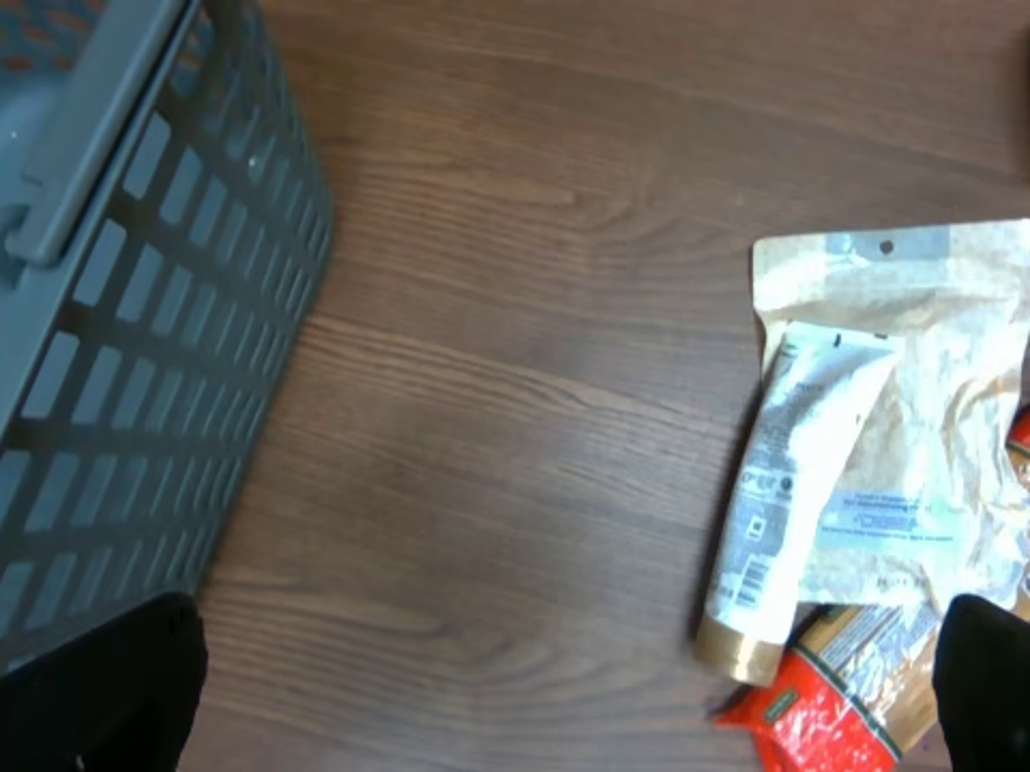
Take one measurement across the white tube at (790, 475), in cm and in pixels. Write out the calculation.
Actual span ≈ 21.1 cm
Edges: (715, 668), (847, 330)
Span in pixels = sqrt((847 - 715)^2 + (668 - 330)^2) = 363 px
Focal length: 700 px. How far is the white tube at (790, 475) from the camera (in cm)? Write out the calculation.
Distance from the camera = focal length * actual span / span in pixels = 700 * 21.1 / 363 = 40.7 cm
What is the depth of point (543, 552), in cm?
43.0
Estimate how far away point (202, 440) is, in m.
0.33
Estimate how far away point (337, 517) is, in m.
0.43
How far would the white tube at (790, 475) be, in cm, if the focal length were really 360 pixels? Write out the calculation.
Distance from the camera = focal length * actual span / span in pixels = 360 * 21.1 / 363 = 20.9 cm
